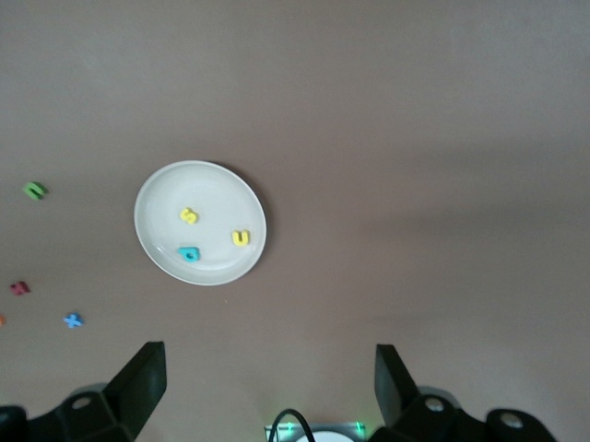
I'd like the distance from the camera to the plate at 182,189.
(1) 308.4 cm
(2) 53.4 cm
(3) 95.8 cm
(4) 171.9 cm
(2)

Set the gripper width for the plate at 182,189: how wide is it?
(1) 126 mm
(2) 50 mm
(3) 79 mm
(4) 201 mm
(4)

